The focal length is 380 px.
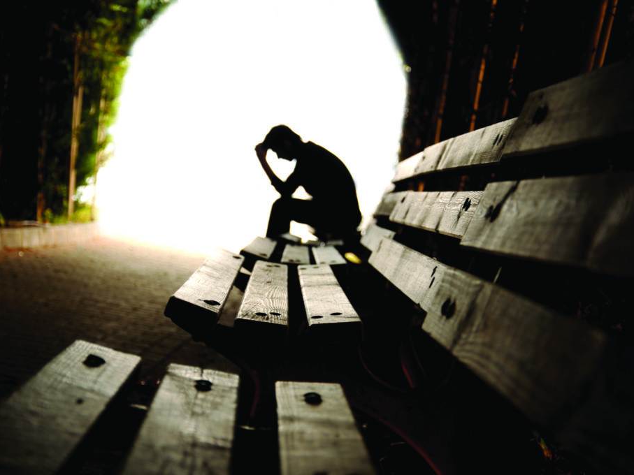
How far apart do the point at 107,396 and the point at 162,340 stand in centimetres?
230

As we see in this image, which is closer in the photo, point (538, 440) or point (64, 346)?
point (538, 440)

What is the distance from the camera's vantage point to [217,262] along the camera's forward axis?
1.70 metres

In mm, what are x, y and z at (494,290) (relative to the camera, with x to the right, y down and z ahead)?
(319, 96, 683)

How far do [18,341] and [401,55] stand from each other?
24.4ft

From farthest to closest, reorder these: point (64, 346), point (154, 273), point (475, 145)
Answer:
point (154, 273) → point (64, 346) → point (475, 145)

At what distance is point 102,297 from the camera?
3.69 meters

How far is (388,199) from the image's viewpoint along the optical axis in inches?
106

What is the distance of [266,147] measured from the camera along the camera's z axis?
3.79 metres

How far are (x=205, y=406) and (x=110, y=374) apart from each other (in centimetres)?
24

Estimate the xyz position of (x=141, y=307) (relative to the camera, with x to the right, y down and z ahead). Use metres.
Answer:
(-1.66, 0.66, 3.54)

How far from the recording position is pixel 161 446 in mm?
618

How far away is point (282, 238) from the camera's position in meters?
3.11

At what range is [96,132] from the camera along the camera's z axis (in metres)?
7.18

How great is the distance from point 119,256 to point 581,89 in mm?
6066

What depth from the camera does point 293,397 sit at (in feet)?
2.63

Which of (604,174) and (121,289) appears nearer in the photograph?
(604,174)

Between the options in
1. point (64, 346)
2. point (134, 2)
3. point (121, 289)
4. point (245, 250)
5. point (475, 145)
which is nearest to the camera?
point (475, 145)

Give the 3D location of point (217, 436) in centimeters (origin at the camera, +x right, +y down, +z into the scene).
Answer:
(-17, 35, 66)

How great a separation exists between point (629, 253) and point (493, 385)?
0.28 m

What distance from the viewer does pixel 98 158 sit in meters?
7.37

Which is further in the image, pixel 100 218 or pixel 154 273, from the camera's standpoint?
pixel 100 218

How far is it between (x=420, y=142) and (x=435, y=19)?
1519 mm
